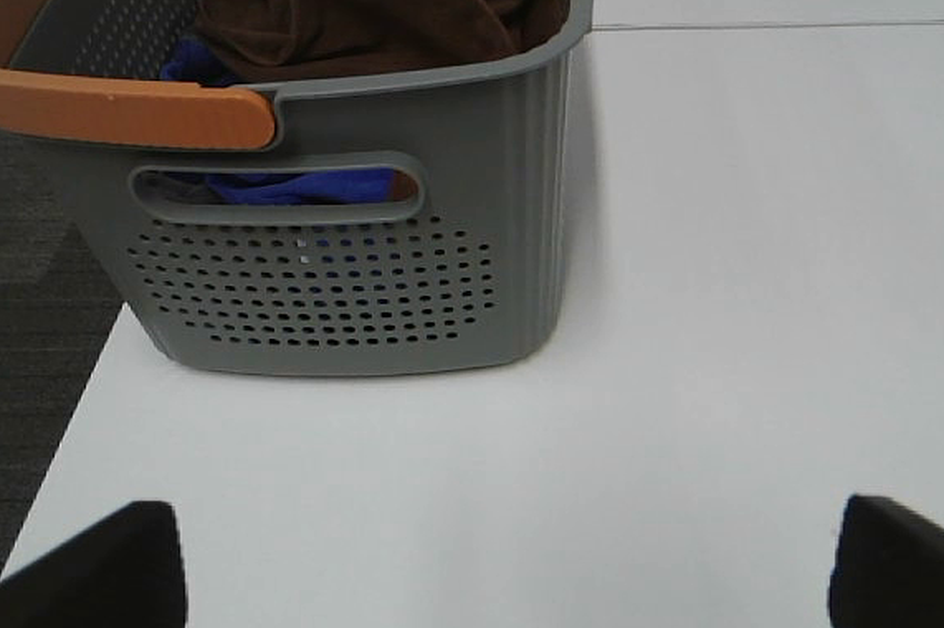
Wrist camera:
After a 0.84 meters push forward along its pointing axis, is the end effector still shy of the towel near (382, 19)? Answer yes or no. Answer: no
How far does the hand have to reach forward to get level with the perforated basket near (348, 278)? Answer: About 0.271 meters.
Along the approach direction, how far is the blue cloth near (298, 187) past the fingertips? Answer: Something like 0.339 meters.
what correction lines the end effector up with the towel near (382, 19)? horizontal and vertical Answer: Slide 0.070 meters left and 0.079 meters up.
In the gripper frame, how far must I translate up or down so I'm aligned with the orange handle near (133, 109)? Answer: Move 0.045 meters up.
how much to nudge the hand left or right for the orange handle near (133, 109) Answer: About 0.137 meters left.
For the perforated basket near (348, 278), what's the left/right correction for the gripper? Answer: From here, 0.072 meters left.
